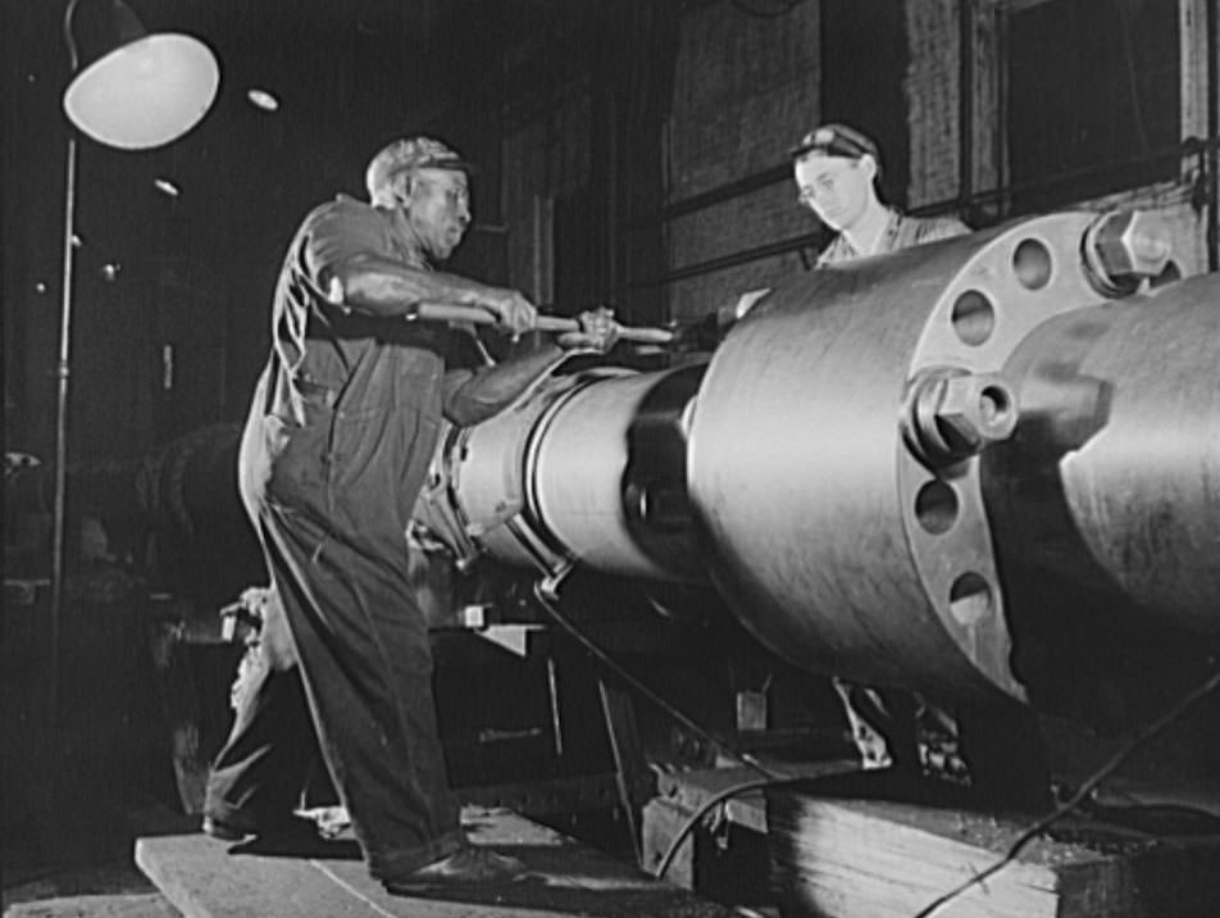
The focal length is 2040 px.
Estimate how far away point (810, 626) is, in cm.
383.9
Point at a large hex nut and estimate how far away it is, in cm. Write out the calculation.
Position in the image: (959, 414)
Opposite edges: (906, 431), (1015, 395)
Size in pixels = √((1015 − 906)² + (431 − 395)²) = 115 px
True size ≈ 19.6 cm
Depth = focal length × true size ÷ size in pixels = 2040 × 19.6 ÷ 115 = 347.7 cm
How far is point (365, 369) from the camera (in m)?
4.587
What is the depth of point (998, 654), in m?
3.679
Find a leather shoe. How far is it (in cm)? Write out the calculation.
Position in the image: (460, 872)
Opposite edges: (385, 885), (522, 863)
Size in pixels = √((522 − 385)² + (885 − 863)²) = 139 px
True size ≈ 31.2 cm
Depth = focal length × true size ÷ size in pixels = 2040 × 31.2 ÷ 139 = 457.9 cm
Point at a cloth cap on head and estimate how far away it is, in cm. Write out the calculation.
Position in the image: (410, 160)
Opposite edges: (364, 173), (455, 151)
Size in pixels = √((455 − 364)² + (173 − 151)²) = 94 px
True size ≈ 21.5 cm
Depth = focal length × true size ÷ size in pixels = 2040 × 21.5 ÷ 94 = 466.6 cm
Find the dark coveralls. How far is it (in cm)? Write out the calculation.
Position in the image: (344, 557)
Opposite edges: (344, 198), (374, 875)
Size in pixels = √((374 − 344)² + (875 − 198)²) = 678 px
True size ≈ 152.3 cm
Depth = focal length × true size ÷ size in pixels = 2040 × 152.3 ÷ 678 = 458.2 cm
